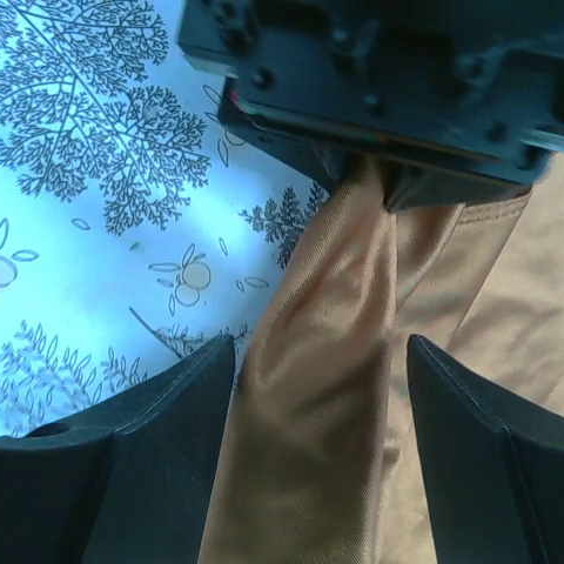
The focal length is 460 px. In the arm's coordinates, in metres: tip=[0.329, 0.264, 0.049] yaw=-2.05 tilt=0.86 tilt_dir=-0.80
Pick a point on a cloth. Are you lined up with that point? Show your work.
Cloth: pixel (559, 290)
Spot straight below the gripper: (313, 343)
Error right in the image: about 0.137 m
Error up in the image: about 0.012 m
Image right, in the arm's axes = (cos(yaw), sin(yaw)) = (cos(-2.05), sin(-2.05)) = (-0.461, -0.887)
Image up, in the arm's axes = (-sin(yaw), cos(yaw)) = (0.887, -0.461)
Move = error right * image right + error up * image up = 0.137 * (-0.461, -0.887) + 0.012 * (0.887, -0.461) = (-0.053, -0.127) m
Target = tip + move = (0.329, 0.264) + (-0.053, -0.127) = (0.276, 0.137) m
Distance to move = sqrt((-0.053)^2 + (-0.127)^2) = 0.138 m
Lined up (within 0.02 m)? 0.138 >= 0.02, so no
